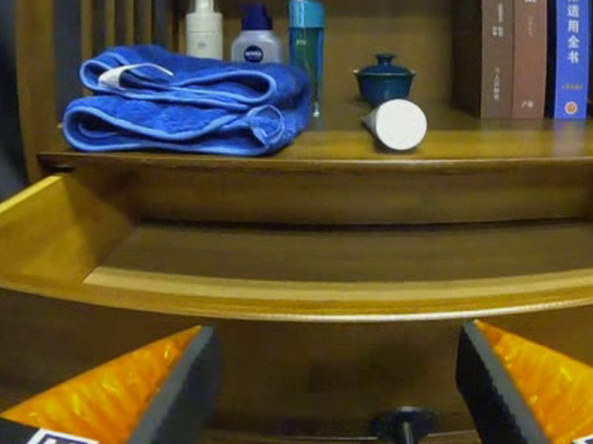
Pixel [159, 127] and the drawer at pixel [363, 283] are 20.2 centimetres apart.
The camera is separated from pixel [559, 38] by 41.7 centimetres.
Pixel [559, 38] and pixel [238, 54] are 35.8 centimetres apart.
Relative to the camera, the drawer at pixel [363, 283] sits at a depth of 37.8 centimetres.
